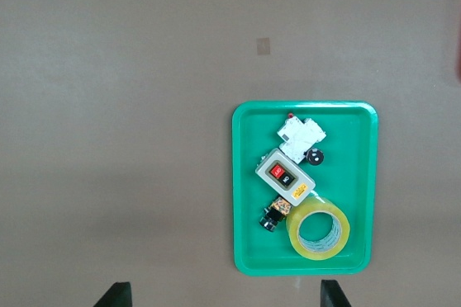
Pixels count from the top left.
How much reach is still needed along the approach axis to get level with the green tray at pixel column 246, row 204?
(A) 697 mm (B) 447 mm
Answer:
(B)
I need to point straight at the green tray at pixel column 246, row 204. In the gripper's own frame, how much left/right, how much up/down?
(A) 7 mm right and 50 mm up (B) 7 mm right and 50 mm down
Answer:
(B)
